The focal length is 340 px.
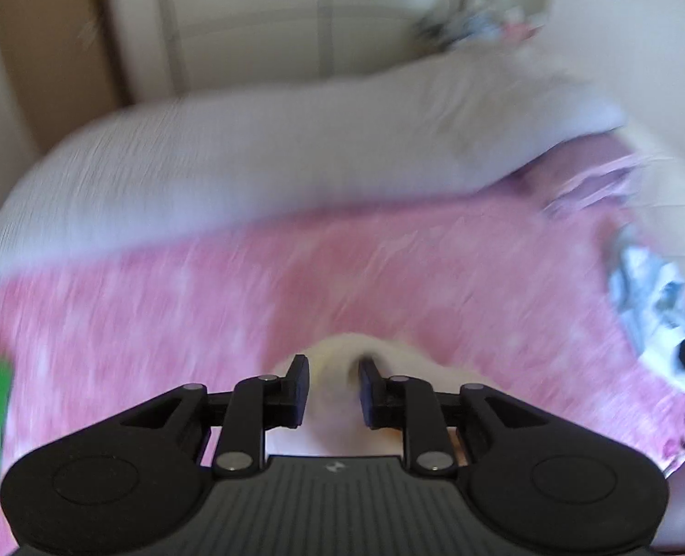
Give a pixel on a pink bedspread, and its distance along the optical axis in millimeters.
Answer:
(203,308), 682 millimeters

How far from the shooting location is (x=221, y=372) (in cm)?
58.8

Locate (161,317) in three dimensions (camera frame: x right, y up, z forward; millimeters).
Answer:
(-386, -84, 658)

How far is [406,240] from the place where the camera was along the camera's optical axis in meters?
0.837

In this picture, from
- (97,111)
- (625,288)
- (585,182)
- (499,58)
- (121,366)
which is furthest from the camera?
(97,111)

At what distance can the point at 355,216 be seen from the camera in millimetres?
798

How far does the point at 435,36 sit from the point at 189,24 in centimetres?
147.9

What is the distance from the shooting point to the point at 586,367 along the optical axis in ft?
1.975

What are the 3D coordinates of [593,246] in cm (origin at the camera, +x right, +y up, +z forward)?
(80.9, 10.2, 88.4)

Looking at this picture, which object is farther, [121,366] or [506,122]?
[506,122]

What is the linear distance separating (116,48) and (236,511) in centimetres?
220.4

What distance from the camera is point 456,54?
1359mm

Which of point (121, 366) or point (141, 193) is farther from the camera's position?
point (141, 193)

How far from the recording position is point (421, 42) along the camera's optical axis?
5.711ft

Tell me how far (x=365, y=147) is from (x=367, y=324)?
54.3cm

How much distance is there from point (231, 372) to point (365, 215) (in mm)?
464

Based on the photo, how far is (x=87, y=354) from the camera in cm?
57.7

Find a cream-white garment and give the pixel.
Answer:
(341, 354)

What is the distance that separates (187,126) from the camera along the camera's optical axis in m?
1.035
